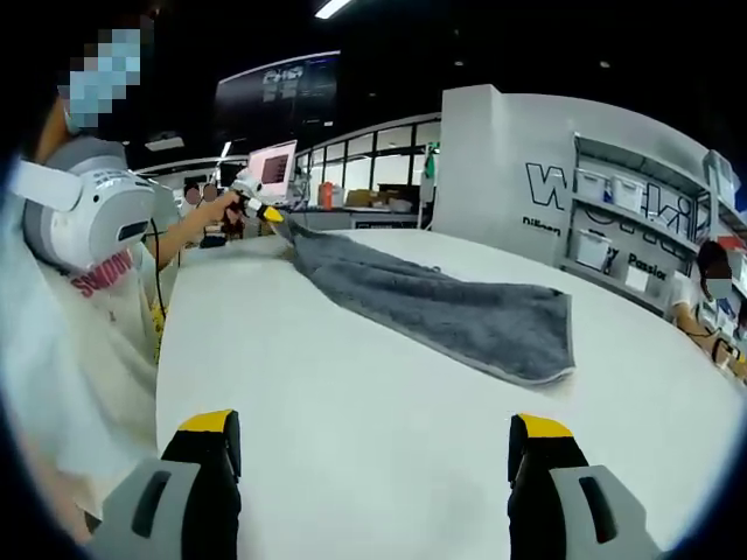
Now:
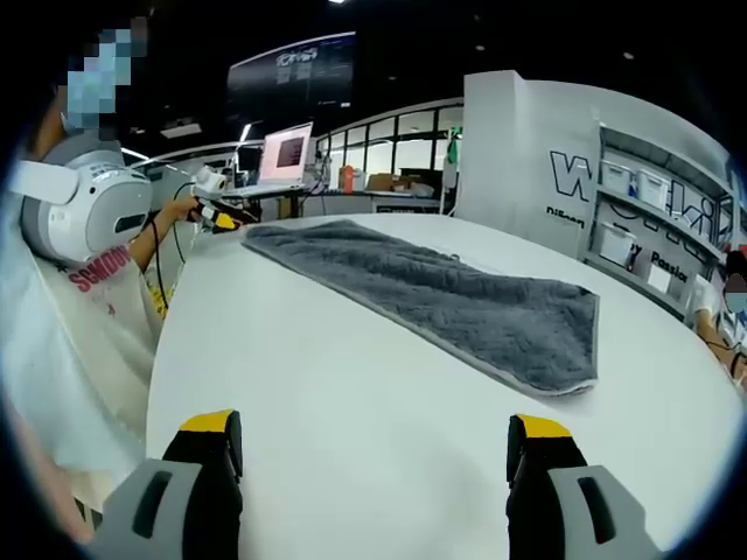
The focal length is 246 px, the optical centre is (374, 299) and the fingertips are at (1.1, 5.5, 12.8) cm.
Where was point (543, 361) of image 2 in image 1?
[525, 355]
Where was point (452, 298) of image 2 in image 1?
[435, 305]
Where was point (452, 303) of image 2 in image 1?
[436, 309]
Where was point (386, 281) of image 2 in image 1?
[376, 292]
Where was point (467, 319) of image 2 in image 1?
[452, 322]
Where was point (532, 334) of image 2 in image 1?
[512, 332]
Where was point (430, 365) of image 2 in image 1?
[423, 363]
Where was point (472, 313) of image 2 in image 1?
[455, 317]
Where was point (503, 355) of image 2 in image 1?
[489, 352]
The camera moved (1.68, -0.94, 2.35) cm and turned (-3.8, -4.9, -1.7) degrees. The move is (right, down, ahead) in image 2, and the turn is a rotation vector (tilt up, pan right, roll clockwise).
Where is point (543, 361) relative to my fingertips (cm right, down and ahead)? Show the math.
Match in image 1: (525, 355)
Lens distortion: too large to triangulate
Depth by eye ≈ 19.9 cm
Right of the camera ≈ 16.9 cm
Down from the camera ≈ 6.3 cm
Offset = (right, down, depth) - fingertips = (16.9, 6.3, 19.9) - (1.1, 5.5, 12.8) = (15.8, 0.8, 7.1) cm
If I closed now, would that point be between the fingertips? no
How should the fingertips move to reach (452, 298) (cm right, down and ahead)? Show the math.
Match in image 1: (435, 305)
Lens distortion: small
With the camera's turn undone = (435, 305) rotated by (3.8, 4.9, 1.7) degrees = (458, 291)
Disparity in y = 291 - 298 = -7 px, too small to triangulate
Depth by eye ≈ 30.9 cm
Right of the camera ≈ 10.1 cm
Down from the camera ≈ -0.2 cm
Offset = (right, down, depth) - fingertips = (10.1, -0.2, 30.9) - (1.1, 5.5, 12.8) = (9.0, -5.7, 18.1) cm
If I closed now, would that point be between the fingertips? no
